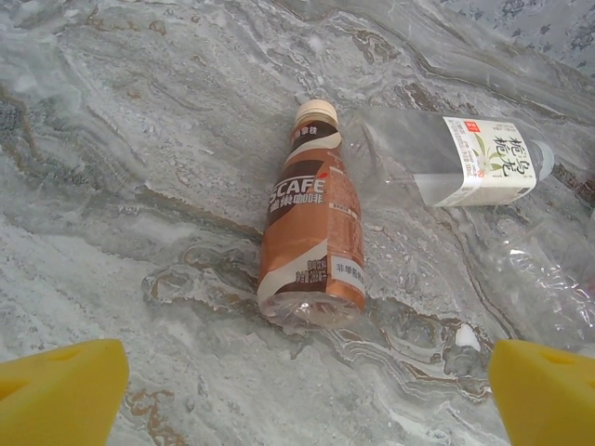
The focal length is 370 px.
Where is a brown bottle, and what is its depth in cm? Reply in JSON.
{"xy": [310, 283], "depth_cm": 18.0}
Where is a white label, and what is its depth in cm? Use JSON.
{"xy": [498, 172], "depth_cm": 27.9}
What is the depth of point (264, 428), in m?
0.201
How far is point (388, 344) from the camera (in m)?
0.244
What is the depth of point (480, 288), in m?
0.289
